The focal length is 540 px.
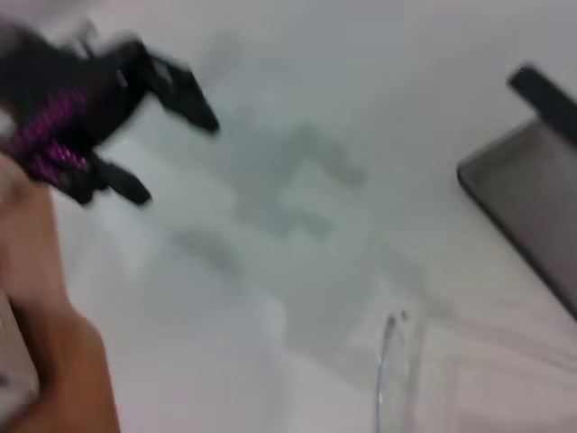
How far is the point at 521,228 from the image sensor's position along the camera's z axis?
330mm

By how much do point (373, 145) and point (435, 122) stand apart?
0.153 feet

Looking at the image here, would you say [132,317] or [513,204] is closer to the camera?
[513,204]

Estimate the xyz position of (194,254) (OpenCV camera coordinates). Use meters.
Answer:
(-0.077, 0.028, 0.418)

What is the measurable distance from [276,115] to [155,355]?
21.4 cm

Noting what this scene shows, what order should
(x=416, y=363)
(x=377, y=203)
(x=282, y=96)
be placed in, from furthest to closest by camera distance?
1. (x=282, y=96)
2. (x=377, y=203)
3. (x=416, y=363)

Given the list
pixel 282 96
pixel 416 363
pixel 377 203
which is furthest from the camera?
pixel 282 96

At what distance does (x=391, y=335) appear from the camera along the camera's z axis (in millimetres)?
335

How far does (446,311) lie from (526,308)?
44 millimetres

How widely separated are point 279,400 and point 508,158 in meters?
0.211

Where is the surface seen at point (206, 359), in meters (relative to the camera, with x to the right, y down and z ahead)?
(-0.060, 0.096, 0.372)

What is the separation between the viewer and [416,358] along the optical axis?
0.324 m

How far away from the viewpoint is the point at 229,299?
0.389 meters

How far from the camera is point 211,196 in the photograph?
441mm

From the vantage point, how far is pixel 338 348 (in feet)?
1.126

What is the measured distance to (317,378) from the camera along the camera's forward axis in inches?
13.36

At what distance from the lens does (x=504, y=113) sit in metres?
0.382

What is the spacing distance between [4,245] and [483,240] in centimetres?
46.9

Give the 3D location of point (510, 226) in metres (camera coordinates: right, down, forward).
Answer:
(0.131, 0.005, 0.332)

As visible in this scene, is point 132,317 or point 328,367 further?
point 132,317

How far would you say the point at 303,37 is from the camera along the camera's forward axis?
49.6 cm

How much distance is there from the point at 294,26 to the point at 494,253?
0.949ft

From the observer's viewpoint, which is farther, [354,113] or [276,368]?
[354,113]
